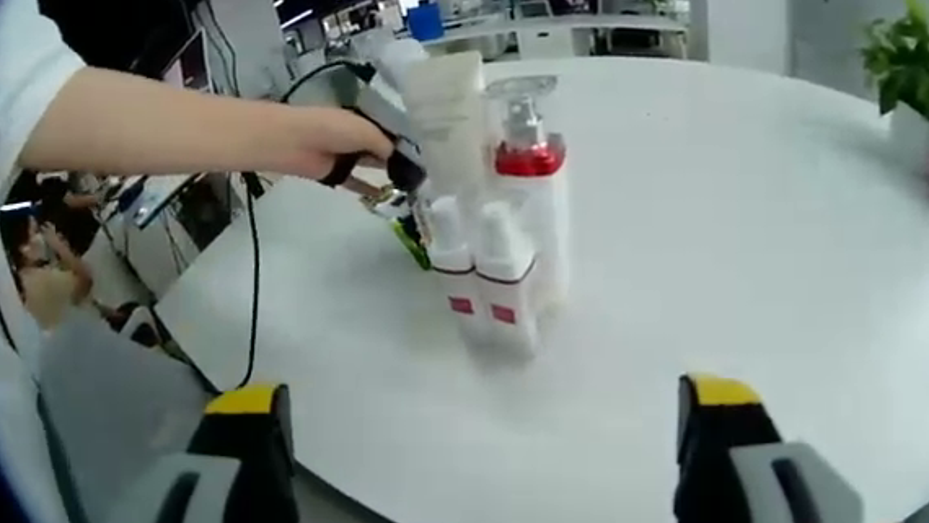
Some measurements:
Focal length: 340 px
**Question:** Please work out how wide the white bottle @ (506, 254) is.
**Answer:** It measures about 2.9 cm.

**Question:** Work out how far the white bottle @ (506, 254) is from the camera's viewpoint.
**Answer:** Roughly 17.3 cm.

